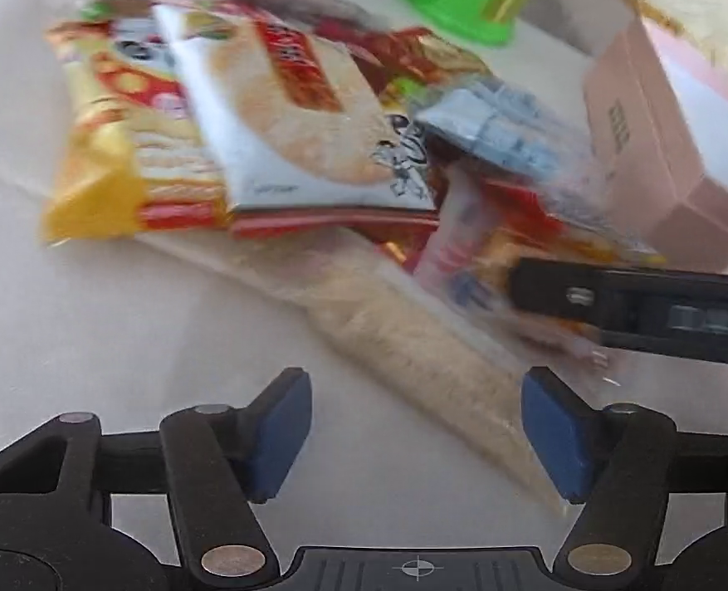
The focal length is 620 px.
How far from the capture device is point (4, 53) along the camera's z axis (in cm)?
19.7

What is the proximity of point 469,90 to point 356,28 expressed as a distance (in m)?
0.07

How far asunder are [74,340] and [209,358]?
0.124 ft

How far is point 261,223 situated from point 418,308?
55mm

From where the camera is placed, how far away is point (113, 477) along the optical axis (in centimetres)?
8.8

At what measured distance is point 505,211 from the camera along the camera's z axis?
22.7cm

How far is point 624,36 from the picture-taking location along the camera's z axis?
357mm

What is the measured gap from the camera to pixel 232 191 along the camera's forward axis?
0.17 meters

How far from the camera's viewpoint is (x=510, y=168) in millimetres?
231

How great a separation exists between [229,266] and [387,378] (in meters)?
0.06

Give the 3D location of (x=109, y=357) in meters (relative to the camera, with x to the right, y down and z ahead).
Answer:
(-0.067, 0.017, 0.155)

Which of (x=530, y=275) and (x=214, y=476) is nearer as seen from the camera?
(x=214, y=476)

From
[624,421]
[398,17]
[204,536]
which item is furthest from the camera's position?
[398,17]

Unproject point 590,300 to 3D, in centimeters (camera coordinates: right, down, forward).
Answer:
(5.5, 0.2, 14.6)

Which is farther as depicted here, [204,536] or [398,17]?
[398,17]

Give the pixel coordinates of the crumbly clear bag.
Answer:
(431,355)

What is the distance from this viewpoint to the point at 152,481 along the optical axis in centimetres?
9.0

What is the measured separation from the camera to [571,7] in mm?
856
